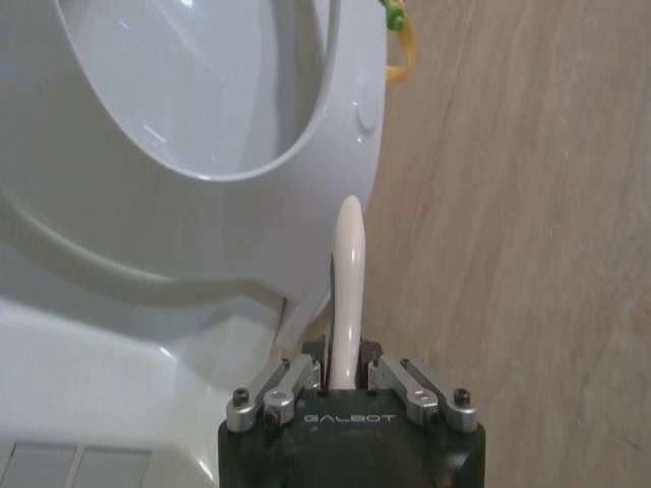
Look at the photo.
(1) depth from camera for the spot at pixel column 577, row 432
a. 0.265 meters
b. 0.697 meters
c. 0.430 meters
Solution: c
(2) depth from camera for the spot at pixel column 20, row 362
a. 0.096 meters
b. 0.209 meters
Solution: b
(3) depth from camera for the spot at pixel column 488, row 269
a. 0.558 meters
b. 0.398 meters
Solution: a
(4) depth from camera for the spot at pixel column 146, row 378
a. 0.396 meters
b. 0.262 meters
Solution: b
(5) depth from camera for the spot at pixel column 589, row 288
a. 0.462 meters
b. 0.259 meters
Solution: a
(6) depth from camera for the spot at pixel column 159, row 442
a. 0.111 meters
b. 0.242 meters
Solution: b
